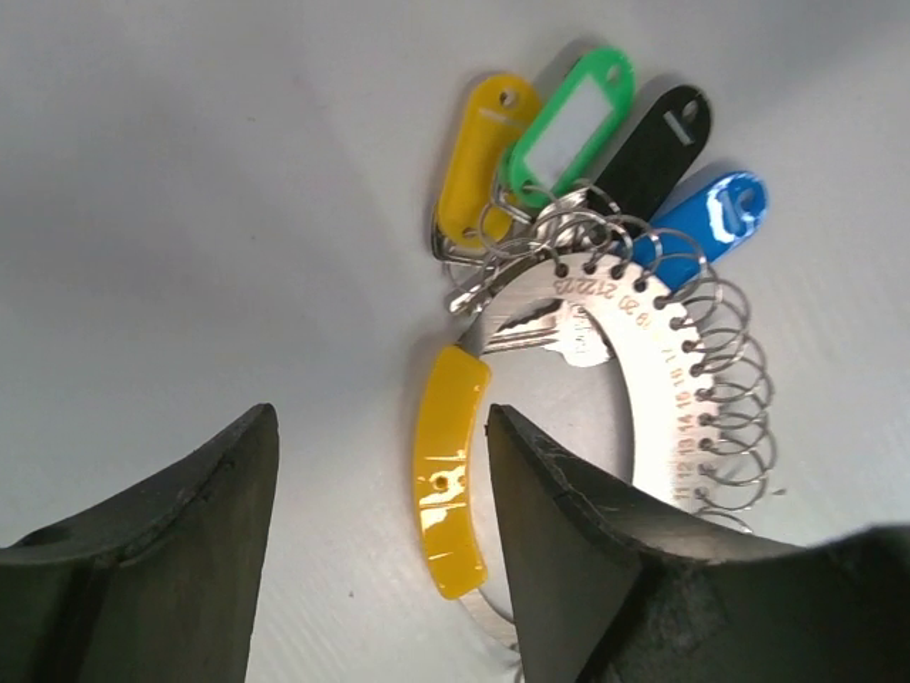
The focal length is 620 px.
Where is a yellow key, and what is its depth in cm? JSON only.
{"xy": [504, 100], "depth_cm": 17.4}
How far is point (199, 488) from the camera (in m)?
0.092
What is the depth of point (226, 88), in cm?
17.0
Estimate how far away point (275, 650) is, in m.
0.199
